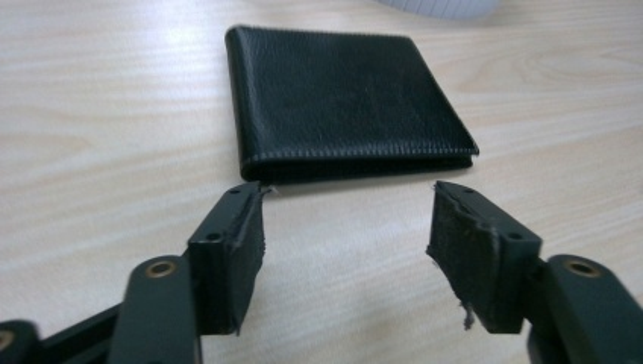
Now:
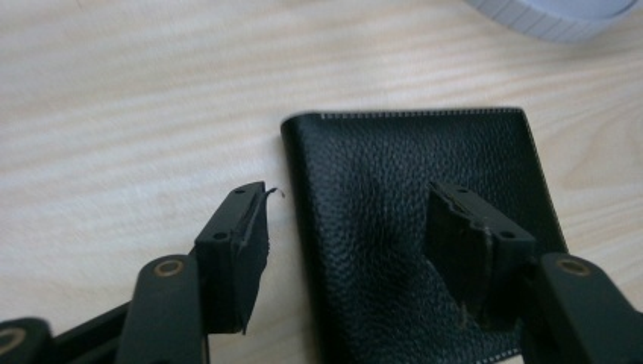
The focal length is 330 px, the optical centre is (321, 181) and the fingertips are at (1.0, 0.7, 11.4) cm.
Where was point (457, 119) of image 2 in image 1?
[360, 40]
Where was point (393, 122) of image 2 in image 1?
[308, 36]
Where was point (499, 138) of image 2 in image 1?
[393, 54]
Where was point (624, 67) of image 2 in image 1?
[504, 33]
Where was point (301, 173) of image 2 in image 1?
[239, 66]
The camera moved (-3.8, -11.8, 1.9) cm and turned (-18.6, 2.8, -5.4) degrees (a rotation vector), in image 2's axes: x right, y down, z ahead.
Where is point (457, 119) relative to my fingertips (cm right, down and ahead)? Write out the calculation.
Same point in image 1: (360, 40)
Lens distortion: small
With the camera's turn undone = (360, 40) rotated by (18.6, -2.8, 5.4) degrees = (372, -107)
Disparity in y = -107 - 119 = -226 px
Pixels from centre = -107 - 181 = -288 px
Depth = (focal length × move down - pixels from centre × move ahead) / disparity = (330 × (-11.8) - (-288) × 1.9) / (-226) = (-3894 - (-547.2)) / (-226) = -3346.8 / (-226) = 14.8 cm
Right of the camera = (x - centre x) × depth / focal length = (457 - 321) × 14.8 / 330 = 6.1 cm
Down from the camera = (y - centre y) × depth / focal length = (119 - 181) × 14.8 / 330 = -2.8 cm
Offset = (right, down, depth) - fingertips = (6.1, -2.8, 14.8) - (1.0, 0.7, 11.4) = (5.1, -3.5, 3.4) cm
Between the fingers? no
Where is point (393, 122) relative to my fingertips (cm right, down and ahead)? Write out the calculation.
Same point in image 1: (308, 36)
Lens distortion: small
With the camera's turn undone = (308, 36) rotated by (18.6, -2.8, 5.4) degrees = (310, -122)
Disparity in y = -122 - 122 = -244 px
Pixels from centre = -122 - 181 = -303 px
Depth = (focal length × move down - pixels from centre × move ahead) / disparity = (330 × (-11.8) - (-303) × 1.9) / (-244) = (-3894 - (-575.7)) / (-244) = -3318.3 / (-244) = 13.6 cm
Right of the camera = (x - centre x) × depth / focal length = (393 - 321) × 13.6 / 330 = 3.0 cm
Down from the camera = (y - centre y) × depth / focal length = (122 - 181) × 13.6 / 330 = -2.4 cm
Offset = (right, down, depth) - fingertips = (3.0, -2.4, 13.6) - (1.0, 0.7, 11.4) = (2.0, -3.1, 2.2) cm
Between the fingers? no
